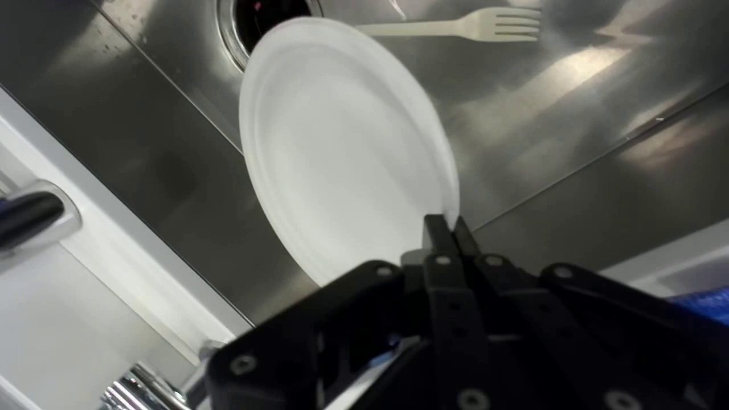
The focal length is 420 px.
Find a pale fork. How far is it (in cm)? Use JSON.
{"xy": [455, 27], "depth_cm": 34.9}
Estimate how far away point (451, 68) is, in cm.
36.5
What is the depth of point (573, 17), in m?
0.316
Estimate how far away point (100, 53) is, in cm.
42.9
